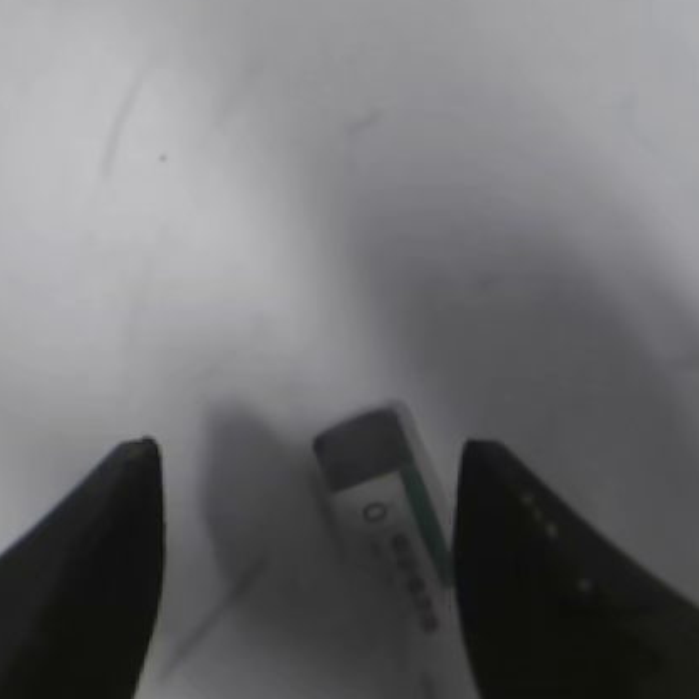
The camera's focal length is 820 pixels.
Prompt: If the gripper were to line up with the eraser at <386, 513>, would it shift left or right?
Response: Right

